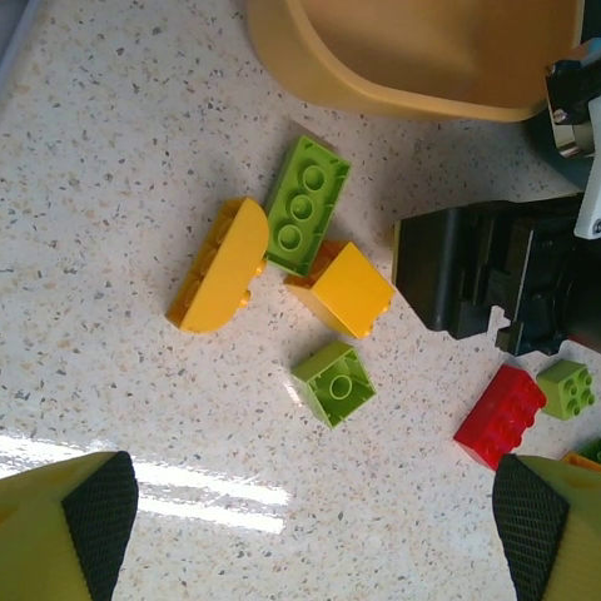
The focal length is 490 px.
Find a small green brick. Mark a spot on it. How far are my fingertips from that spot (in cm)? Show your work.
Where the fingertips would meet: pixel (314, 478), depth ≈ 9.3 cm
Small green brick: pixel (565, 382), depth ≈ 34.0 cm
Forward = object depth - fingertip depth = 34.0 - 9.3 = 24.7 cm
Right of the fingertips ≈ 18.0 cm
Down from the fingertips ≈ 2.4 cm
Total distance = √(forward² + right² + down²) = √(24.7² + 18.0² + 2.4²) = 30.7 cm
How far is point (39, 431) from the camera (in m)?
0.211
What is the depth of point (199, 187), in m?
0.229
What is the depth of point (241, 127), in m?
0.234
